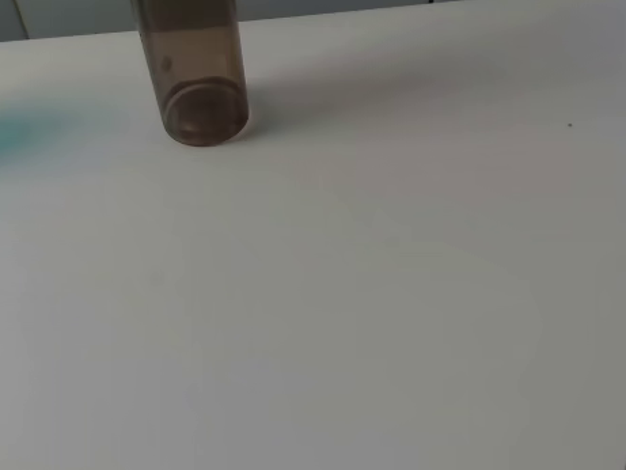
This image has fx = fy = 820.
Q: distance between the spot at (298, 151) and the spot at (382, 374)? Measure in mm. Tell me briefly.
Best guess: 173mm.
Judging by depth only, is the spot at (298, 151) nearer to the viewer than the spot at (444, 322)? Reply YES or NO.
NO.
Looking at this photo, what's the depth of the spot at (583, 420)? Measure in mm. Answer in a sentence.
The depth is 346mm.
